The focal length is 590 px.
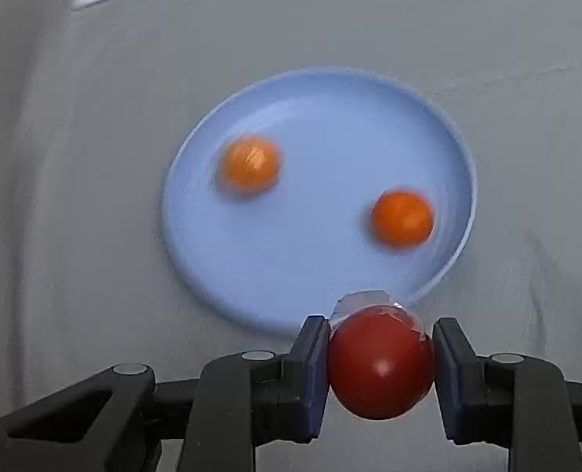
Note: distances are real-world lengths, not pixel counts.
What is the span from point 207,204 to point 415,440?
20.2 centimetres

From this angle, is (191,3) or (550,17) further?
(191,3)

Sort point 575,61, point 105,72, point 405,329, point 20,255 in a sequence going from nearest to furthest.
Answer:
point 405,329 → point 20,255 → point 575,61 → point 105,72

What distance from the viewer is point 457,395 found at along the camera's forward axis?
0.10 metres

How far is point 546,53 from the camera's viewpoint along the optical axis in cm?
43.7

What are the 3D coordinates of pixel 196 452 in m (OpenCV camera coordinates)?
(-0.013, 0.029, 0.075)

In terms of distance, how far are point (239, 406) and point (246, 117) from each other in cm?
35.4

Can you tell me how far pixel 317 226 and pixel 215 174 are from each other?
0.267 feet

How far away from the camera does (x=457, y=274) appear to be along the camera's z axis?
356 millimetres

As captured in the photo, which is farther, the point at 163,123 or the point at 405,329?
the point at 163,123

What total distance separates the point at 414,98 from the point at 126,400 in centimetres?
35.1

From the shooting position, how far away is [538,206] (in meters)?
0.37

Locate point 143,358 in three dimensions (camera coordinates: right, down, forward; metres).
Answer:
(-0.095, 0.077, 0.358)

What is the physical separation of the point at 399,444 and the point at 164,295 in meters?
0.17

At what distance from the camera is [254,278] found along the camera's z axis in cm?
37.0

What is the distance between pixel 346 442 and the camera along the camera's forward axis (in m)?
0.32

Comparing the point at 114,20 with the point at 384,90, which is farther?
the point at 114,20

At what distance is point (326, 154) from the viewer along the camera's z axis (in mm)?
407

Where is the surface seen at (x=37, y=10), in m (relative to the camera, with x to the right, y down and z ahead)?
(-0.236, -0.195, 0.468)

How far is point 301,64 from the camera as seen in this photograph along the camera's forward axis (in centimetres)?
46.4

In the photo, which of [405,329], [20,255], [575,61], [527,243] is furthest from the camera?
[575,61]

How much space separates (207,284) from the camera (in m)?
0.35

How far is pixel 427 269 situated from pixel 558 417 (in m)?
0.28
